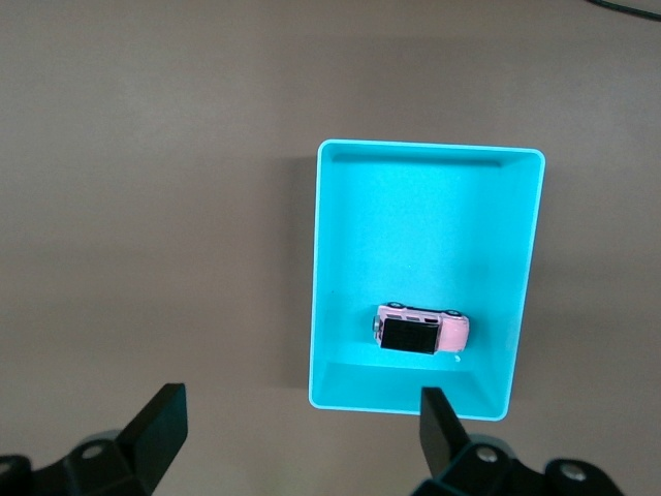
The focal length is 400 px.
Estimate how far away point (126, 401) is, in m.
0.618
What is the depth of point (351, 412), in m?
0.598
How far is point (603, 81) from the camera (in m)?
0.496
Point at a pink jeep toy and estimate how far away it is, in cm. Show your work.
Pixel: (403, 328)
Opposite edges: (373, 323), (467, 335)
Apparent span = sqrt((467 - 373)^2 + (335 - 323)^2) = 95 px
True span: about 12.6 cm
Distance = focal length * true span / apparent span = 400 * 12.6 / 95 = 53.1 cm
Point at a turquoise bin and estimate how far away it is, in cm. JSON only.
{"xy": [426, 224], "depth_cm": 53.9}
